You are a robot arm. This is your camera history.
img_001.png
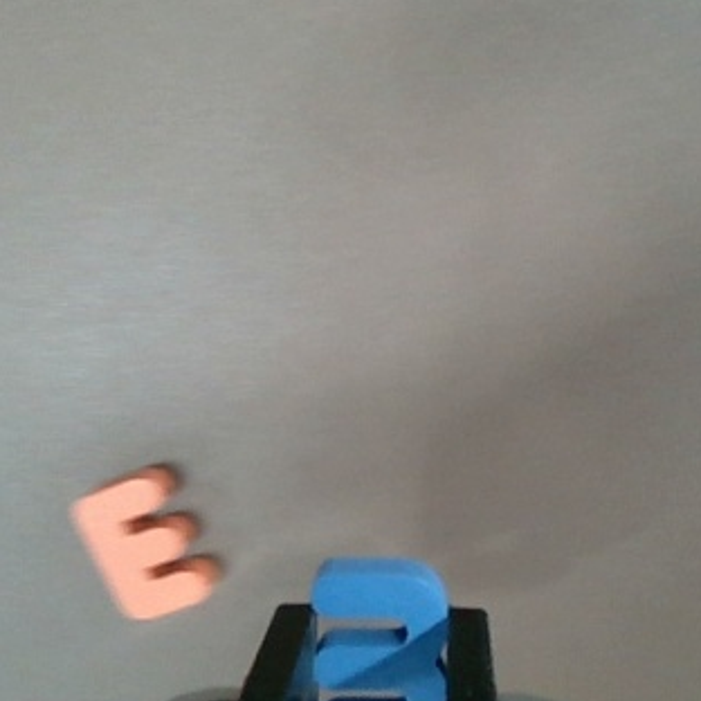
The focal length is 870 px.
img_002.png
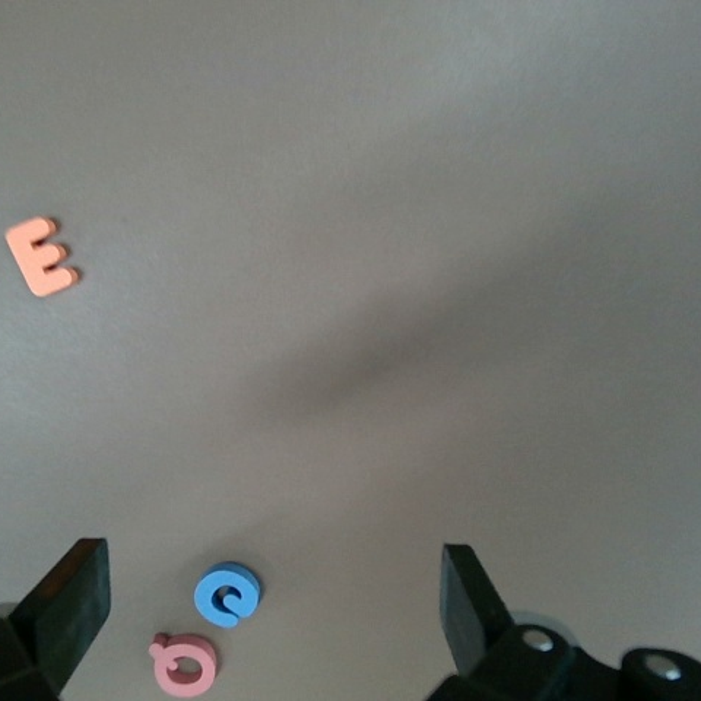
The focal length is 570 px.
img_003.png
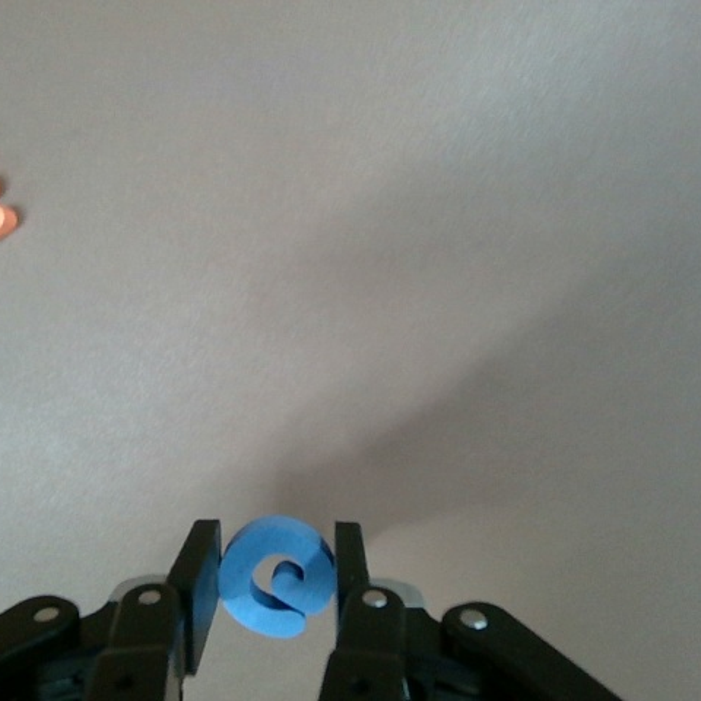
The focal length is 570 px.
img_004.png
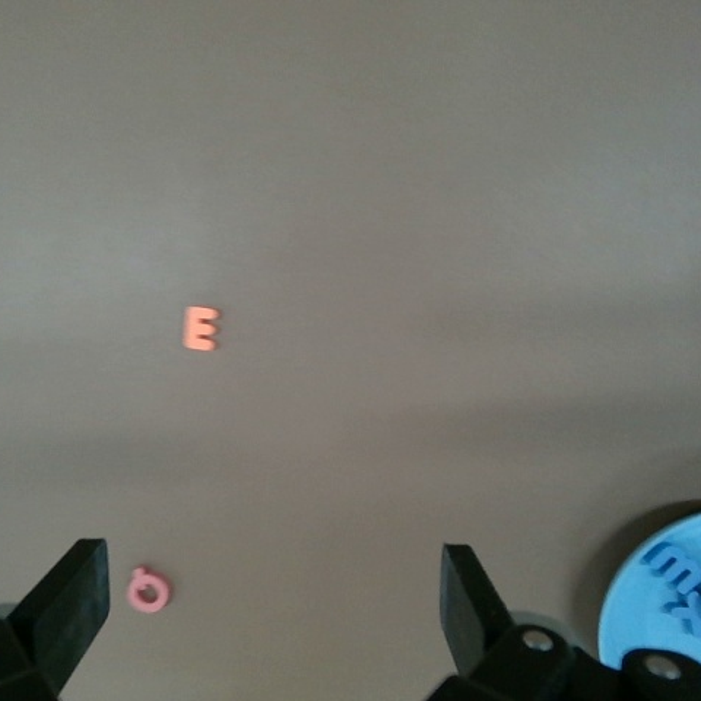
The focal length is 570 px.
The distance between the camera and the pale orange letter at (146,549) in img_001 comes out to 19.3 centimetres.
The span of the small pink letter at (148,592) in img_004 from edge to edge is 3.2 centimetres.
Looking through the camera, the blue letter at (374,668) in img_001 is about 15.1 centimetres away.
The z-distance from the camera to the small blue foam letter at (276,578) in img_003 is 15.4 centimetres.
